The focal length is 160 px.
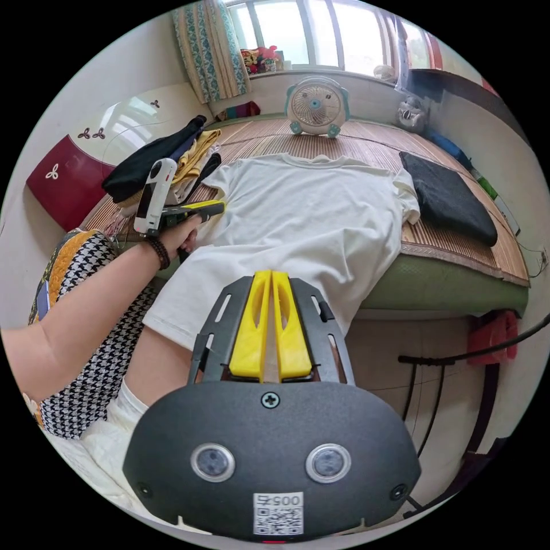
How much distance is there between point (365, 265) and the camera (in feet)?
0.833

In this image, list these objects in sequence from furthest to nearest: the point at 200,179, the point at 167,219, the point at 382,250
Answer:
the point at 200,179 → the point at 382,250 → the point at 167,219

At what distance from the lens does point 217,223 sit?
33.5 cm

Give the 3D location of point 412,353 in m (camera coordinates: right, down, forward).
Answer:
(0.642, 0.358, 0.540)

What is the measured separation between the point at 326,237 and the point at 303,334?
0.209 m

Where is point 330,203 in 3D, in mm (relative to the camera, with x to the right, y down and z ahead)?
(120, -167, 326)

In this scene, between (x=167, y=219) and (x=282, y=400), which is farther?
(x=167, y=219)

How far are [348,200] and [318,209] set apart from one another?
0.081 m

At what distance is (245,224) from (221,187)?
0.177 meters

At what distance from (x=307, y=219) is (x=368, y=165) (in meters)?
0.340

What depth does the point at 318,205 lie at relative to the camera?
1.069 ft

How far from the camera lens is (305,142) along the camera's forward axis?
0.521 meters

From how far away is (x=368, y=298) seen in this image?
0.296 m

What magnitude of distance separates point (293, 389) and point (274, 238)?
0.905 feet

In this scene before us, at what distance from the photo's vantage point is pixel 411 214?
0.893 ft

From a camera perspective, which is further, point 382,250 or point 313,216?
point 313,216

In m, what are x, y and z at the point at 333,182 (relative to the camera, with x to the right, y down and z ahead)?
(0.146, -0.247, 0.360)

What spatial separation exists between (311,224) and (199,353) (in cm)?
29.9

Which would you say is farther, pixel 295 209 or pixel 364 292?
pixel 295 209

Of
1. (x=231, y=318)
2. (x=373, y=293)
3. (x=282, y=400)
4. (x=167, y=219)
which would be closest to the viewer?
(x=282, y=400)

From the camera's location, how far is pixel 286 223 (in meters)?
0.309

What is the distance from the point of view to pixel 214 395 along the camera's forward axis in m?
0.044

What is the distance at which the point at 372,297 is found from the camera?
0.292 m
